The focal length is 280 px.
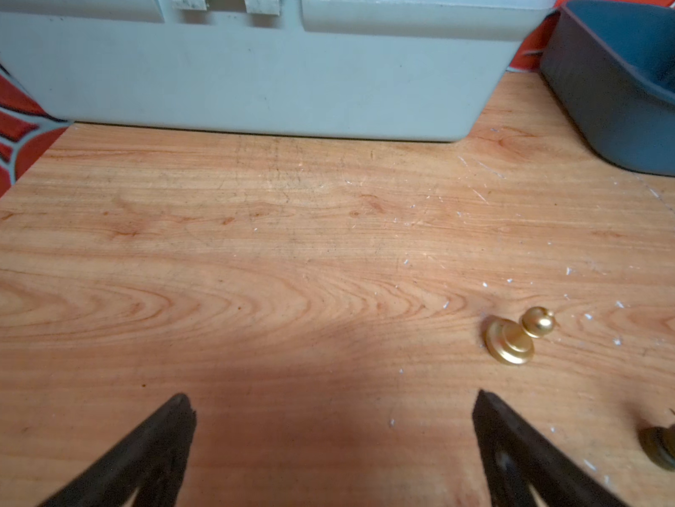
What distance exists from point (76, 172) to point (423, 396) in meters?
0.301

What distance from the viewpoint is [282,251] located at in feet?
0.639

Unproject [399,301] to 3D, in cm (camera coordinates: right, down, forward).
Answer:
(3.9, 2.8, 18.0)

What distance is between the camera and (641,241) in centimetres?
21.8

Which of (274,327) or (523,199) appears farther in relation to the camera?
(523,199)

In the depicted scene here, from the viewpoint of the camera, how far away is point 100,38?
190mm

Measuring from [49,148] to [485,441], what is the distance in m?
0.362

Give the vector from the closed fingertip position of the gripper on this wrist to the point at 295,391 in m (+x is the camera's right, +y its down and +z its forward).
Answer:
(-0.019, 0.019, 0.053)

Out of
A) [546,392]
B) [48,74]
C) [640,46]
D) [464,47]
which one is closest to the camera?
[546,392]

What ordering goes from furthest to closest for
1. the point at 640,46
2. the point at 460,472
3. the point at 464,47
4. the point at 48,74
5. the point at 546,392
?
the point at 640,46
the point at 48,74
the point at 464,47
the point at 546,392
the point at 460,472

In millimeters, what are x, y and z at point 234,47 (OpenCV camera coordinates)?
(-72, -134, 192)

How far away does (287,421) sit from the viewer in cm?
14.1

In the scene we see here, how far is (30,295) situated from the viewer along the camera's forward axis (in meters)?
0.168

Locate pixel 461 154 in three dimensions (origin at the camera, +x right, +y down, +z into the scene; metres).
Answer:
(0.114, -0.086, 0.264)

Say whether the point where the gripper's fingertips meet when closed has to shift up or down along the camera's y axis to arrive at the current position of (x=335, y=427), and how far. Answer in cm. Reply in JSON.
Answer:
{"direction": "down", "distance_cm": 3.2}

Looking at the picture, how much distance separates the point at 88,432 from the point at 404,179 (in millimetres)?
248

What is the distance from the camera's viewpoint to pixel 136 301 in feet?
0.556

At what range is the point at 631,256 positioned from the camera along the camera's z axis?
21.0cm

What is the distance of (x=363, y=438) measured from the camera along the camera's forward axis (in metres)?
0.140

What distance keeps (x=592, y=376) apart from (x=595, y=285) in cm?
6.3

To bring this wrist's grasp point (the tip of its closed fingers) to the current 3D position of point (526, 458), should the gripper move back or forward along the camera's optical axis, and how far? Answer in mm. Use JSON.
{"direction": "back", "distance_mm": 24}

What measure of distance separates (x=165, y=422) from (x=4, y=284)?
184 mm

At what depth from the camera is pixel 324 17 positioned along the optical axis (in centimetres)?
17.2

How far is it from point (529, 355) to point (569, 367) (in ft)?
0.095

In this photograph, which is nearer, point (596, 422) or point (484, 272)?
point (596, 422)

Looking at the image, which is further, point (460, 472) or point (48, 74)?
point (48, 74)

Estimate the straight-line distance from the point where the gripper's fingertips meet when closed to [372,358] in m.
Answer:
0.068
